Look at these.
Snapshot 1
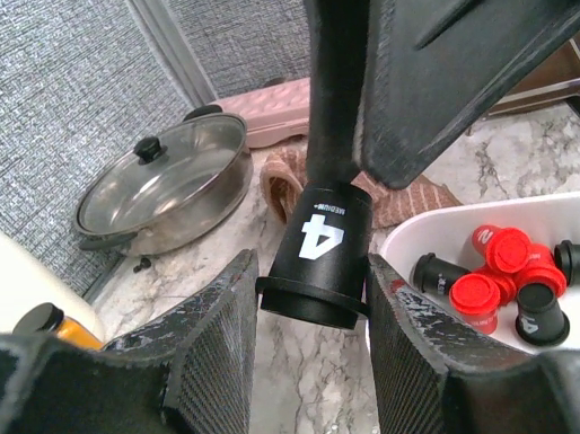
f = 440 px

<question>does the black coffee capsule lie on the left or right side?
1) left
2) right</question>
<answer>2</answer>
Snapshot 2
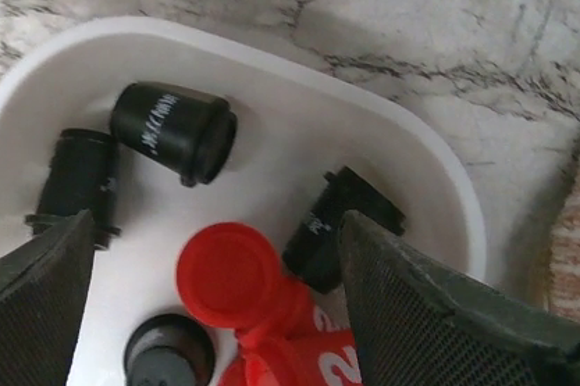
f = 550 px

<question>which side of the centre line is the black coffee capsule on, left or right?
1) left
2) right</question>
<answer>1</answer>
